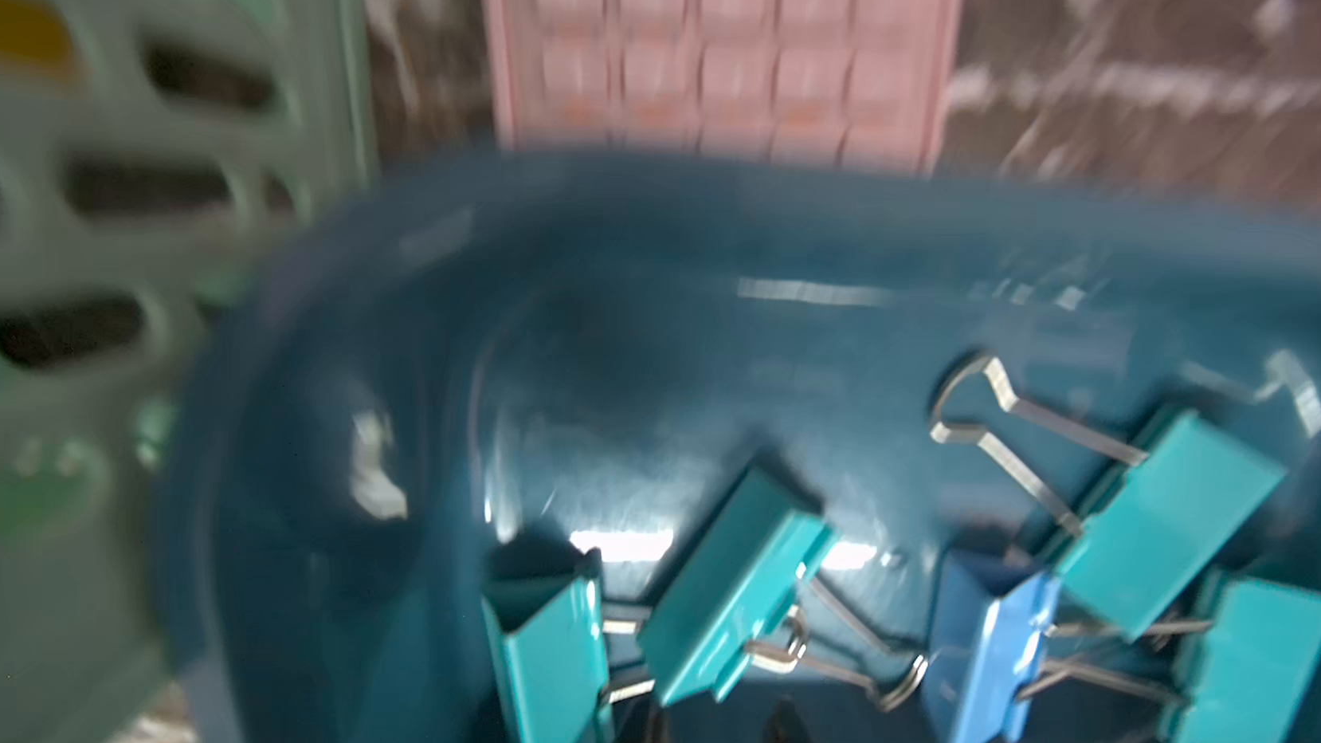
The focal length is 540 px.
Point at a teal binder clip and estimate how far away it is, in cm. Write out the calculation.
Position in the image: (727, 599)
Opposite edges: (681, 567), (773, 630)
Apparent size = √((773 − 681)² + (630 − 567)²) = 112 px
Real size ≈ 2.8 cm
Distance from the camera = focal length × real size / apparent size = 540 × 2.8 / 112 = 13.5 cm
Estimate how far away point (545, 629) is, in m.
0.121
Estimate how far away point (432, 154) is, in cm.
10.1
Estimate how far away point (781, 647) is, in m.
0.146
